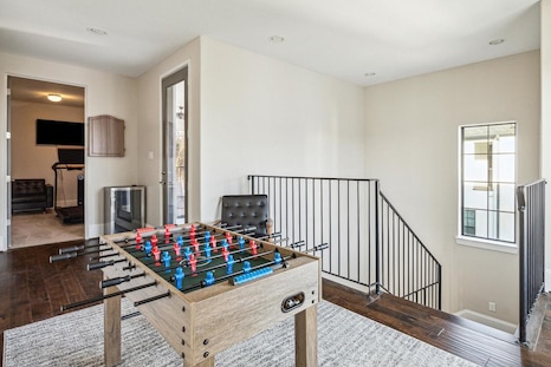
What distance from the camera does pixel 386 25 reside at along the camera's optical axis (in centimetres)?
317

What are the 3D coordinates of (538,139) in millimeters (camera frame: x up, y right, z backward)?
(556, 3340, -3601)

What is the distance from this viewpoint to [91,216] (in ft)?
16.8

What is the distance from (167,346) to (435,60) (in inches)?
182

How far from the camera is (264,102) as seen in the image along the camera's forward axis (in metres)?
4.22

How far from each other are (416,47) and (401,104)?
4.77ft

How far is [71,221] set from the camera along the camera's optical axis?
20.9 feet

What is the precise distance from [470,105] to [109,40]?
493cm

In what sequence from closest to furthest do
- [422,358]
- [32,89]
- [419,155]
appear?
[422,358]
[419,155]
[32,89]

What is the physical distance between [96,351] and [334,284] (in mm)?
2021

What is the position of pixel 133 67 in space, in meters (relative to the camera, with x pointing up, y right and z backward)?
(1.82, -2.19, -4.90)

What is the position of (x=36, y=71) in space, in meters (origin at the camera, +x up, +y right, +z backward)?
(1.63, -3.41, -4.63)

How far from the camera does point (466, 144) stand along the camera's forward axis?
4.36 m

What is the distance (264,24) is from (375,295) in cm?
298

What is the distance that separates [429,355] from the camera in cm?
189

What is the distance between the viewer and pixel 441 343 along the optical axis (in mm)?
2010

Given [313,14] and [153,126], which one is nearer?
[313,14]

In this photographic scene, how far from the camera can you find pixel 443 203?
4531 mm

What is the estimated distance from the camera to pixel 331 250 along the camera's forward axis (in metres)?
5.24

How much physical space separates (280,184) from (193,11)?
2.34 m

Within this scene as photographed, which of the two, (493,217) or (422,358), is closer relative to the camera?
(422,358)

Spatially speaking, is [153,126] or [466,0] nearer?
[466,0]

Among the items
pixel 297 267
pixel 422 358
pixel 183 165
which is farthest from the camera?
pixel 183 165
